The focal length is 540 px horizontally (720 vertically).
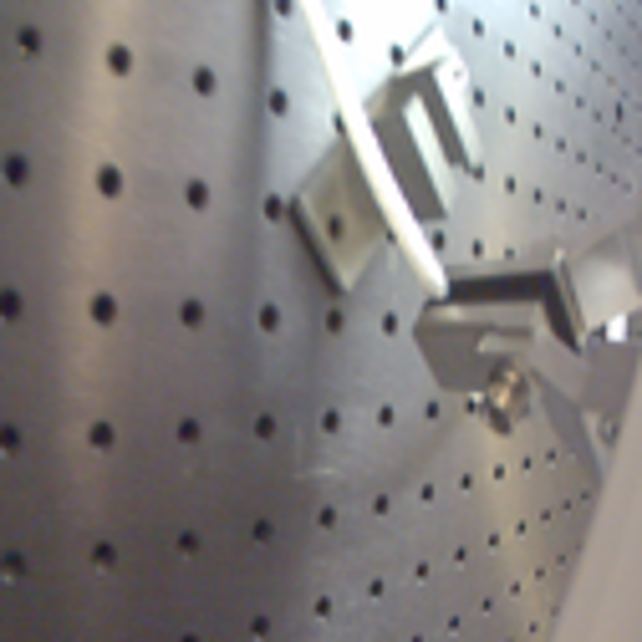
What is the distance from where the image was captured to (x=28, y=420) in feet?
0.39

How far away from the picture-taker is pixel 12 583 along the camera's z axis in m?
0.12

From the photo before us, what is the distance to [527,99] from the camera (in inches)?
9.43

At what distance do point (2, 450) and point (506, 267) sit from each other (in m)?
0.13

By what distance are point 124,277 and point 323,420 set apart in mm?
78

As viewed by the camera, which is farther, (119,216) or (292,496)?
(292,496)

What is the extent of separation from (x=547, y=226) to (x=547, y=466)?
0.09 metres

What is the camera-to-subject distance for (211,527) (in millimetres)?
149

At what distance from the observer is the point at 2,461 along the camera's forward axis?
0.373 ft

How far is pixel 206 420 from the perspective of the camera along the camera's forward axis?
0.484ft

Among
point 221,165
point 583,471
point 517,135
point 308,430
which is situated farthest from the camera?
point 583,471

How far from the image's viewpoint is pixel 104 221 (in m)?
0.13

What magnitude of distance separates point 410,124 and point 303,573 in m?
0.11

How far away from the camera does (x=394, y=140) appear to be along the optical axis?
0.522ft

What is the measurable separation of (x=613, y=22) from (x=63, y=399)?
366mm

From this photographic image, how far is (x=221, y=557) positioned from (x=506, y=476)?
0.15 metres

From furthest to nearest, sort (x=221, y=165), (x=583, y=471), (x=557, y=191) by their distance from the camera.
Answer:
(x=583, y=471) → (x=557, y=191) → (x=221, y=165)

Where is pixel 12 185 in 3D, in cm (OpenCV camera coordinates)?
(-7.4, -2.5, 11.3)

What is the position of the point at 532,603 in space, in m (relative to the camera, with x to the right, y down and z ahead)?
(0.116, 0.117, 0.263)

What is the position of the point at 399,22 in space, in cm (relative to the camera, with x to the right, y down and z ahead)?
(2.9, -8.4, 18.7)

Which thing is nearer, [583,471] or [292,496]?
[292,496]

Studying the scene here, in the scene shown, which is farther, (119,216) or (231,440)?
(231,440)

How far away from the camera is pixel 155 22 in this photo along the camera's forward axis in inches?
5.23
